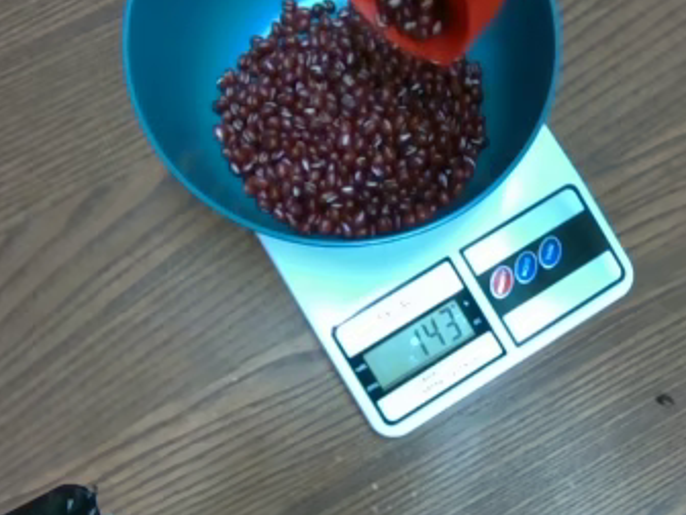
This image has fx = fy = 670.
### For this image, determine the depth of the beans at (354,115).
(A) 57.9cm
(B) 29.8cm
B

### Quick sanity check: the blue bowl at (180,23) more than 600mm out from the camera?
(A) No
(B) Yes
A

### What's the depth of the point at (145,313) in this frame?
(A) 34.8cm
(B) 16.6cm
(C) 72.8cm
A

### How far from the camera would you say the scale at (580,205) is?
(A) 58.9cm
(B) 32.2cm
B

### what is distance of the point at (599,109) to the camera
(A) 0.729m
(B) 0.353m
B

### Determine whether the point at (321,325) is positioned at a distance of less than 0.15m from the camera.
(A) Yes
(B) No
B

